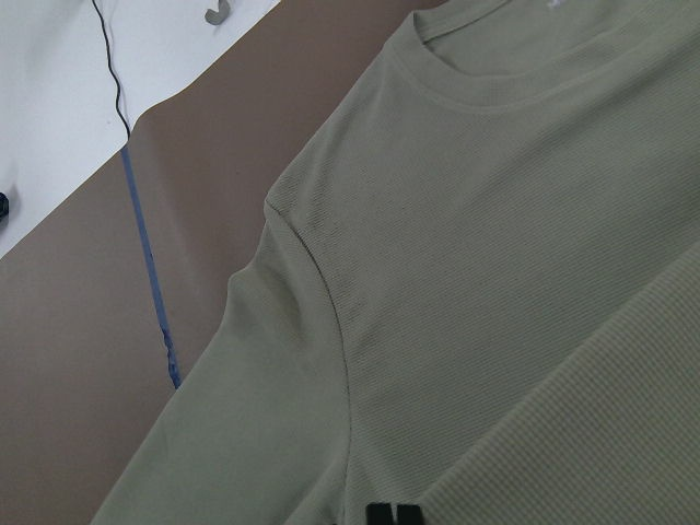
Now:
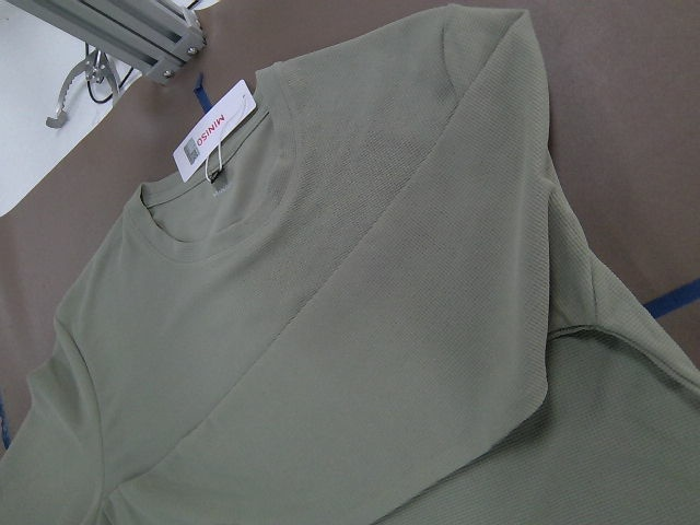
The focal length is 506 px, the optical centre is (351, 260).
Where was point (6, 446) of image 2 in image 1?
[175, 384]
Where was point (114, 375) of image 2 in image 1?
[366, 275]
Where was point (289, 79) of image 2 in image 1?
out of view
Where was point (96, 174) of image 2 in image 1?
[330, 16]
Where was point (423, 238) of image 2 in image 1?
out of view
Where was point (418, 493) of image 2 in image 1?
out of view
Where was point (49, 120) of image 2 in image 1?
[209, 14]
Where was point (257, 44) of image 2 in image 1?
out of view
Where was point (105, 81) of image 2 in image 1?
out of view
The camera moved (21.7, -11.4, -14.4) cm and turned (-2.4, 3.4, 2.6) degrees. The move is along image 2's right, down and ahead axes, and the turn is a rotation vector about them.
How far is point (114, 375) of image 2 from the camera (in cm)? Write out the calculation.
Match in image 1: (366, 275)
Lens distortion: small
Without the rotation = (366, 275) rotated by (2.4, -3.4, -2.6) degrees = (336, 254)
Shift in x = 336 - 114 = 222 px
Pixels from centre = 336 - 351 = -15 px
Depth = (focal length * move right - pixels from centre * move ahead) / shift = (506 * 21.7 - (-15) * (-14.4)) / 222 = (10980.2 - 216) / 222 = 10764.2 / 222 = 48.5 cm
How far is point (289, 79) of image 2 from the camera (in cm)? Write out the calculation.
Match in image 1: out of view, so can't triangulate
Depth: about 42.1 cm
